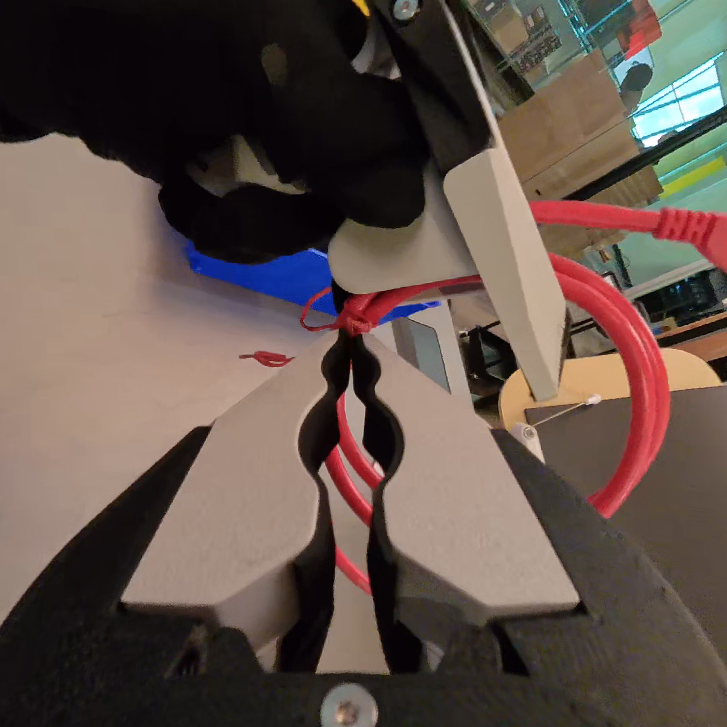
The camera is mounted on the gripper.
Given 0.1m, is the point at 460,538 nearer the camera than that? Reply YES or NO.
YES
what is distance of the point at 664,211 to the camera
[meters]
0.13m
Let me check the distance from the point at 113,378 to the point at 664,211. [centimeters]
36cm
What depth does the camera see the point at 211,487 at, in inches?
3in
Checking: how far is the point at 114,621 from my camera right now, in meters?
0.06m
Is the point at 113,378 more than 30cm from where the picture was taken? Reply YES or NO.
YES
